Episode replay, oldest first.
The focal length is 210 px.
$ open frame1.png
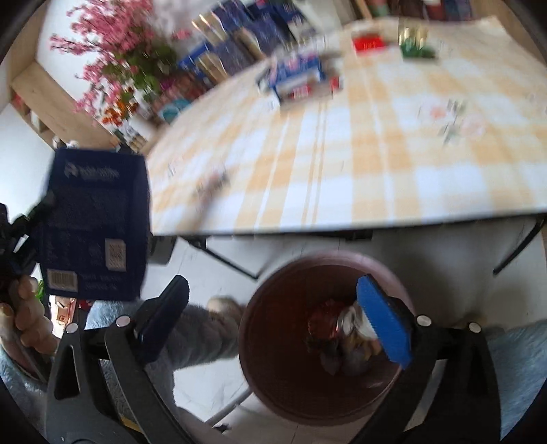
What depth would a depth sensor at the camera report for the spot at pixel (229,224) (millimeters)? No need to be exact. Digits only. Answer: 200
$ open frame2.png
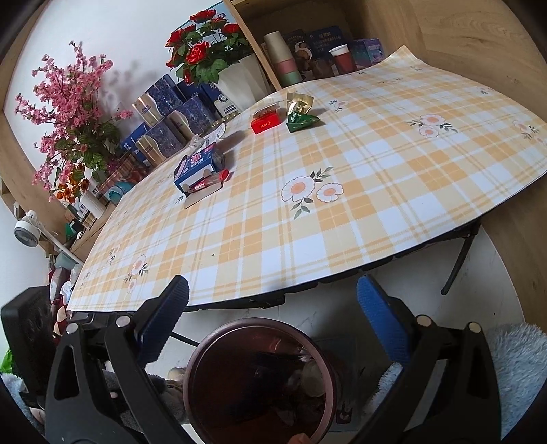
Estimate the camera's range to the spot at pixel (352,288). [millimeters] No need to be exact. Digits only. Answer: 599
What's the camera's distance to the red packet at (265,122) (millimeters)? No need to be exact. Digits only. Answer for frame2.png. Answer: 385
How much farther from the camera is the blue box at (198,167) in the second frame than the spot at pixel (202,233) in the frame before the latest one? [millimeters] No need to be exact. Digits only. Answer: 98
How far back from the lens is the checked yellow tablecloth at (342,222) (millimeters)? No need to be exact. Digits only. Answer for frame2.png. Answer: 168
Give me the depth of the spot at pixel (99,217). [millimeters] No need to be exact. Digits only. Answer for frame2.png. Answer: 1033
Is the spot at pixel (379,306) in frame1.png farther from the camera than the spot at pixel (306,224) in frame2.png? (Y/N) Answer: N.
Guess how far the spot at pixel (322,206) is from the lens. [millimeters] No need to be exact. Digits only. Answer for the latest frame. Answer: 190
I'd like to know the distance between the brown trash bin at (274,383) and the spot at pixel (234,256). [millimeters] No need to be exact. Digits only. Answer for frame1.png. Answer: 635
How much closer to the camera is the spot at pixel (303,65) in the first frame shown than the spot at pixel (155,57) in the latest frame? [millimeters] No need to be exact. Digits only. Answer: 438
